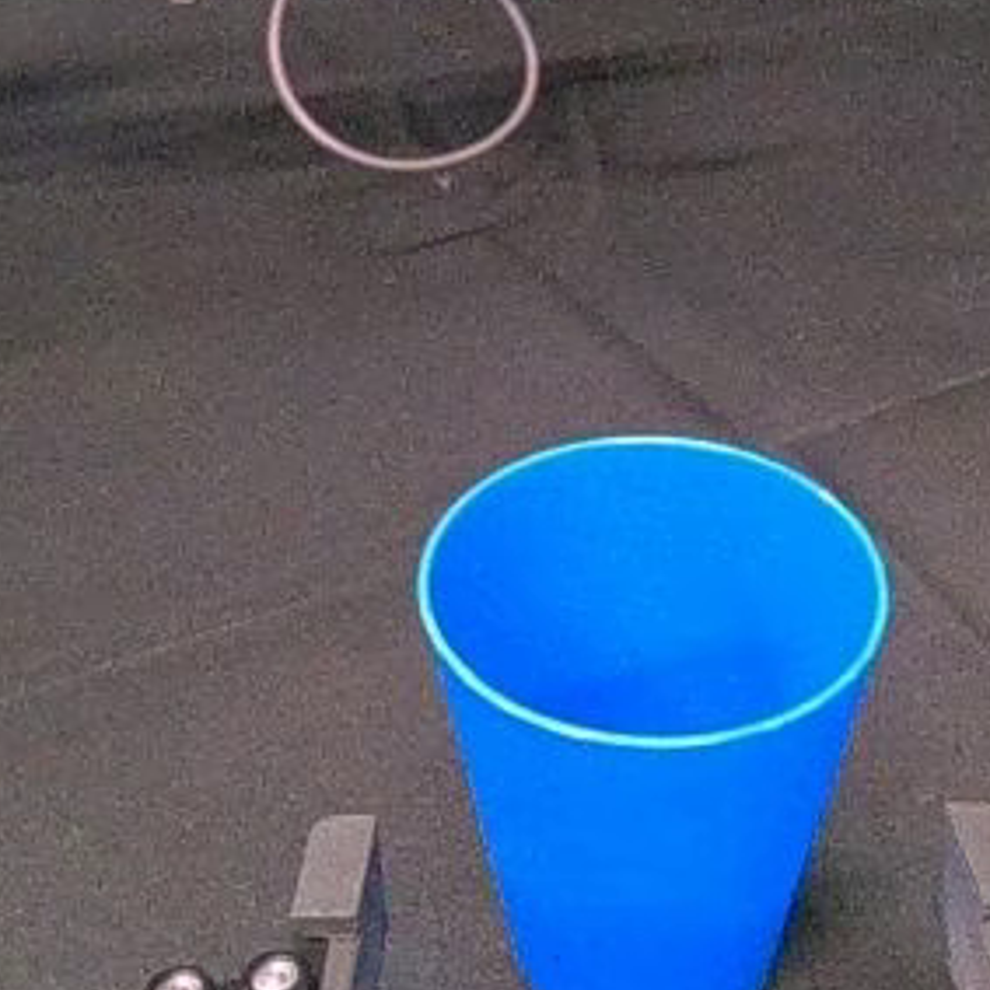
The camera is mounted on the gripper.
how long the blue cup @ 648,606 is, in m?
0.089
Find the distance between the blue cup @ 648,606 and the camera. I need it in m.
0.228
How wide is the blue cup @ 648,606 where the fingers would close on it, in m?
0.055
